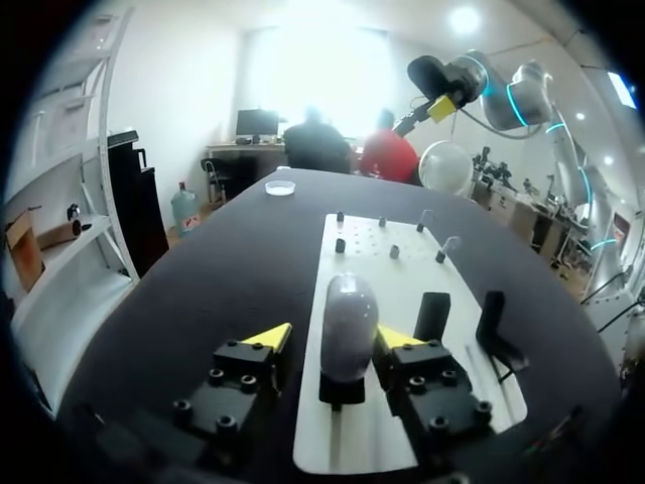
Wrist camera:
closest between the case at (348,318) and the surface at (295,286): case at (348,318)
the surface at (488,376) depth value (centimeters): 9.9
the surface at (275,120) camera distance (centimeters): 212.4
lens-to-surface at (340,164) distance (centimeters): 143.9
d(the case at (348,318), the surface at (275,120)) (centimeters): 263.3
